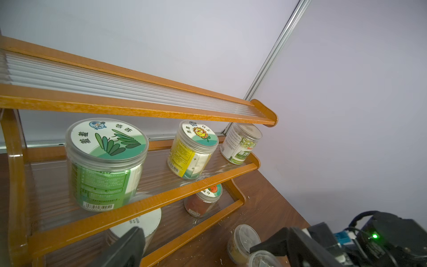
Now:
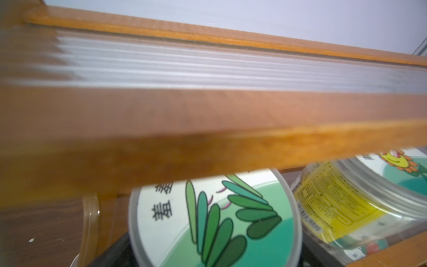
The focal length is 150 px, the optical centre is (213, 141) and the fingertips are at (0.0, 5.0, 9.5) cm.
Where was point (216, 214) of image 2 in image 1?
[112, 142]
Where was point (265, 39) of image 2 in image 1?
[140, 76]
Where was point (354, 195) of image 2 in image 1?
[185, 148]
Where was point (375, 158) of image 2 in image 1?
[192, 132]
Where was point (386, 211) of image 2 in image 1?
[194, 152]
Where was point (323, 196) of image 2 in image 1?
[177, 152]
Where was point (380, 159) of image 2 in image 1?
[194, 133]
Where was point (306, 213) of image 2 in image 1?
[172, 164]
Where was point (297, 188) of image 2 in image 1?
[169, 153]
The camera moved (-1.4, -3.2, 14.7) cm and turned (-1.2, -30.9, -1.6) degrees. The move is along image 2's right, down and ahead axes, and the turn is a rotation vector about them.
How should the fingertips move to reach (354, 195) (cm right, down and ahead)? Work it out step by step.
Same point in image 1: (185, 148)
Lens distortion: small
Without the rotation = (185, 148) rotated by (1.2, 30.9, 1.6) degrees = (268, 145)
Shift in x = 268 - 354 = -86 px
Pixels from centre = 268 - 213 = 55 px
Depth = (focal length * move right - pixels from centre * move ahead) / shift = (150 * (-1.4) - 55 * 14.7) / (-86) = (-210 - 808.5) / (-86) = -1018.5 / (-86) = 11.8 cm
Right of the camera: about 11.2 cm
Down from the camera: about 4.0 cm
Offset = (right, down, depth) - fingertips = (11.2, 4.0, 11.8) - (0.0, 5.0, 9.5) = (11.2, -1.0, 2.3) cm
Between the fingers? no
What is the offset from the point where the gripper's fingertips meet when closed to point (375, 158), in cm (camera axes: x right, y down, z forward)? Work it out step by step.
Same point in image 1: (192, 132)
Lens distortion: small
Without the rotation = (192, 132) rotated by (1.2, 30.9, 1.6) degrees = (277, 129)
Shift in x = 277 - 375 = -98 px
Pixels from centre = 277 - 213 = 64 px
Depth = (focal length * move right - pixels from centre * move ahead) / shift = (150 * (-1.4) - 64 * 14.7) / (-98) = (-210 - 940.8) / (-98) = -1150.8 / (-98) = 11.7 cm
Right of the camera = (x - centre x) * depth / focal length = (375 - 213) * 11.7 / 150 = 12.6 cm
Down from the camera = (y - centre y) * depth / focal length = (158 - 141) * 11.7 / 150 = 1.3 cm
Offset = (right, down, depth) - fingertips = (12.6, 1.3, 11.7) - (0.0, 5.0, 9.5) = (12.6, -3.7, 2.2) cm
Between the fingers? no
